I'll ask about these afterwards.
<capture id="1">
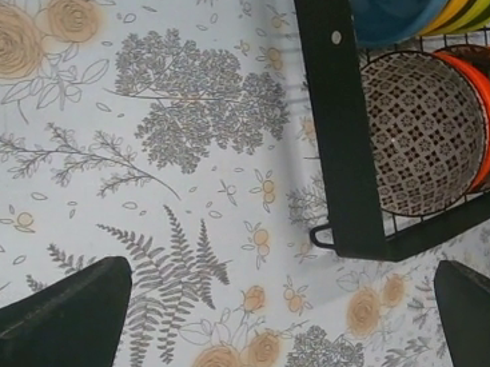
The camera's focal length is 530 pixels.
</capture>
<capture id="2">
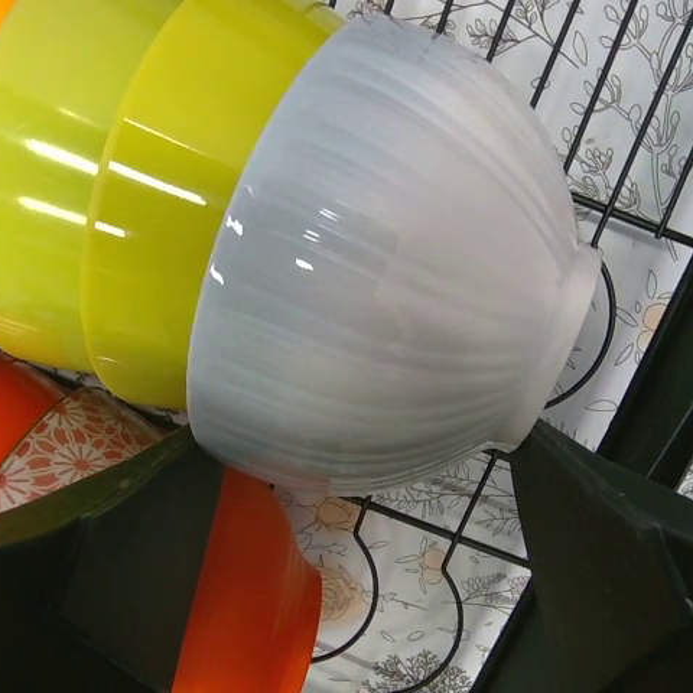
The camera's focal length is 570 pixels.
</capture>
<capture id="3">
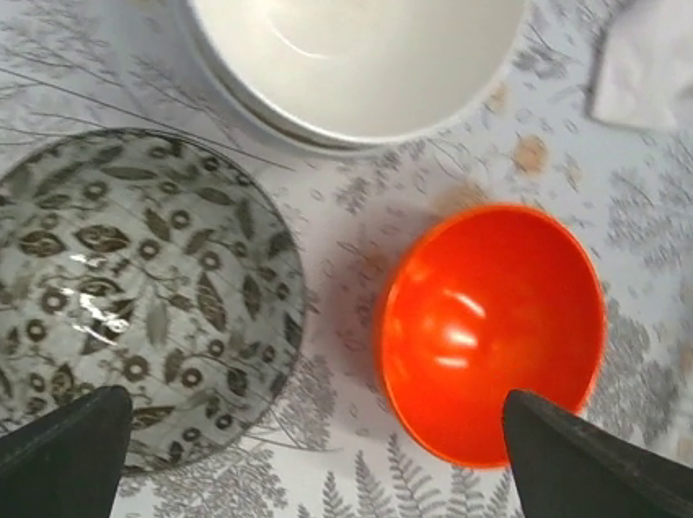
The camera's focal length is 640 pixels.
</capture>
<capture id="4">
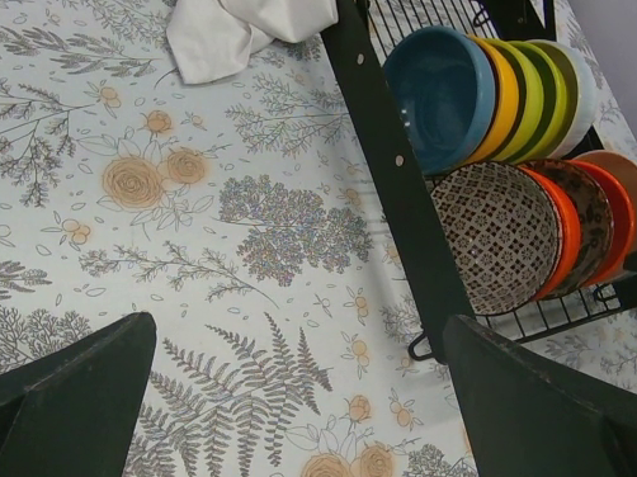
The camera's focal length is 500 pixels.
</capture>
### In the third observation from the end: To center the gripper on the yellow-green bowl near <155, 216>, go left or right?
left

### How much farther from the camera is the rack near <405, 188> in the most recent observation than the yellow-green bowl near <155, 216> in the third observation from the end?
27.0 cm

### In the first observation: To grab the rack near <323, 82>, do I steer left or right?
right

